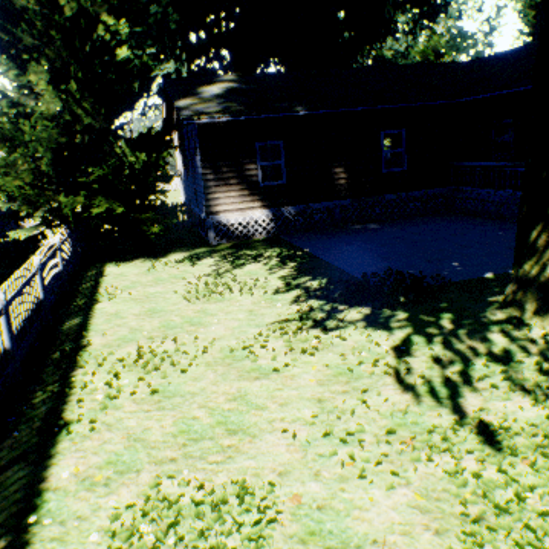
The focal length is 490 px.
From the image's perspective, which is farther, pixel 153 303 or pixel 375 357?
pixel 153 303

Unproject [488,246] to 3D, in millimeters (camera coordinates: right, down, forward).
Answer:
(6034, -822, 14058)

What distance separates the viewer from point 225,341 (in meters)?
8.79

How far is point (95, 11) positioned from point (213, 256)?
326 inches

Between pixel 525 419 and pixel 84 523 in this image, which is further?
pixel 525 419

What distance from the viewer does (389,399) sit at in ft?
21.2

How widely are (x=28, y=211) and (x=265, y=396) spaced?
34.3ft

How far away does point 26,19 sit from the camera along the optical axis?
1377 cm

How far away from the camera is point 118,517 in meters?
4.72

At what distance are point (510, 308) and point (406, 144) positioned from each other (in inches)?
456

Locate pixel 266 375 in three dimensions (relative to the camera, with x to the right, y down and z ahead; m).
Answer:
(-0.12, 1.47, 7.40)

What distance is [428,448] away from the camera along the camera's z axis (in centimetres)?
545

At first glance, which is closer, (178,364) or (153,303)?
(178,364)

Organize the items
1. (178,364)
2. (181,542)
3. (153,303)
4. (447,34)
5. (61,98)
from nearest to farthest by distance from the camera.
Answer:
(181,542) < (178,364) < (153,303) < (61,98) < (447,34)

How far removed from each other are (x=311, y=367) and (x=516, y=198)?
41.7ft

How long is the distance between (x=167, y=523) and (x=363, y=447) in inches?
85.4

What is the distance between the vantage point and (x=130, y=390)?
726 centimetres

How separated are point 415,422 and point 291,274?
7339 millimetres

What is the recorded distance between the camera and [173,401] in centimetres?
685

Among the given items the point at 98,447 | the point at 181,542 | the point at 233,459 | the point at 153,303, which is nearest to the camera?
the point at 181,542

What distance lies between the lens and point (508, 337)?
8.06m

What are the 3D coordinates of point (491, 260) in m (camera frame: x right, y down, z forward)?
(5.48, -0.39, 12.61)

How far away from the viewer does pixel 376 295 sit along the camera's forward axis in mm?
10413
